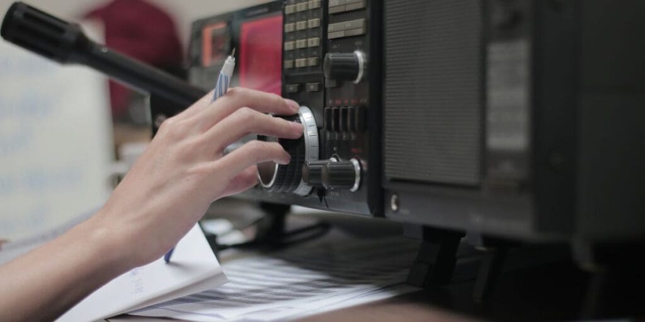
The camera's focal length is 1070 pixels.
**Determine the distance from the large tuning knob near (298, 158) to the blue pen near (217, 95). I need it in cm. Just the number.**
6.8

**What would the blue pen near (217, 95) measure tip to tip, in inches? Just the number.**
5.8

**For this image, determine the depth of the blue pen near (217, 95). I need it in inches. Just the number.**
27.9

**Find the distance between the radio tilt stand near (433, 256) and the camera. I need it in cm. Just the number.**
67.6

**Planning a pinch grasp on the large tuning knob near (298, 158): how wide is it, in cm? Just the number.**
5.7

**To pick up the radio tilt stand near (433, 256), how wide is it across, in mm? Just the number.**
25

